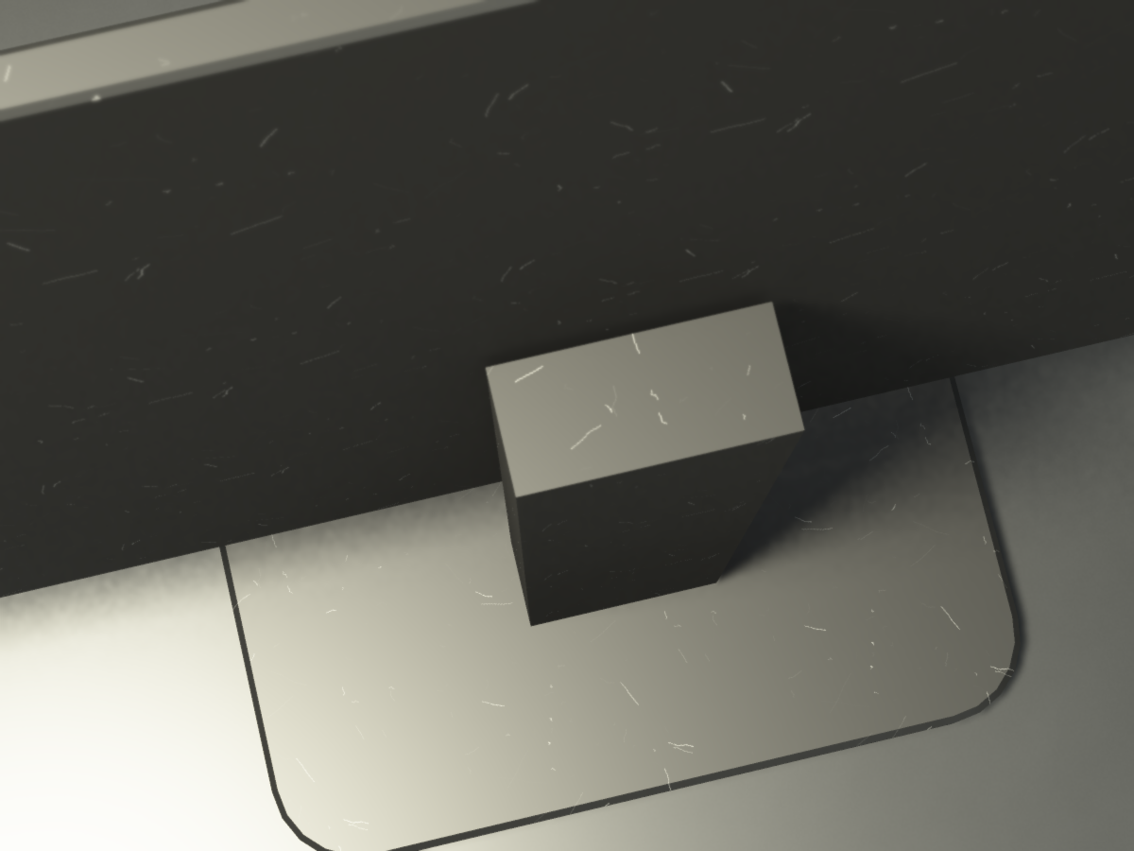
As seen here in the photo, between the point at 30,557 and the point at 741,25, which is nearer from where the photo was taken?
the point at 741,25

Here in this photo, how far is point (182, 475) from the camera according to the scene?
0.528 m

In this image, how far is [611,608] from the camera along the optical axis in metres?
0.747

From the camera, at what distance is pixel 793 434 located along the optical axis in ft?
1.588

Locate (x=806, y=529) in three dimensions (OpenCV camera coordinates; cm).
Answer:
(6.9, 3.0, 75.1)

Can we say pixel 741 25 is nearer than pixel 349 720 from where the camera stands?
Yes

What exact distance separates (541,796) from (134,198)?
0.434m

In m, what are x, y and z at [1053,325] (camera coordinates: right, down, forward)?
(0.113, -0.023, 0.602)

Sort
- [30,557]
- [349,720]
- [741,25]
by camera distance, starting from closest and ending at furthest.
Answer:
[741,25], [30,557], [349,720]

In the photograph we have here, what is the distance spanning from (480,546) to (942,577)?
0.134m

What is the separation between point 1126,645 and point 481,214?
0.428 metres

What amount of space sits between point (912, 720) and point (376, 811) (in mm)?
155

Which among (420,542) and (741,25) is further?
(420,542)

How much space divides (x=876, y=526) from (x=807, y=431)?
0.034m

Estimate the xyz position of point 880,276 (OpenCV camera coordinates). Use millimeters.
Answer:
(60, -28, 494)

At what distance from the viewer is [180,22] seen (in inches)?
11.34

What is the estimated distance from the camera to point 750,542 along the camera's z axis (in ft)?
2.461

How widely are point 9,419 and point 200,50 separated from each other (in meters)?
0.165

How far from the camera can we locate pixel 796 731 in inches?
29.19

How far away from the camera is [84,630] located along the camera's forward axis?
29.74 inches

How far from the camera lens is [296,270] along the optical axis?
384 mm

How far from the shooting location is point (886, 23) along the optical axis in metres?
0.330

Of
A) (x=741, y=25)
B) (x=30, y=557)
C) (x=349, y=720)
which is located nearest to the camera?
(x=741, y=25)
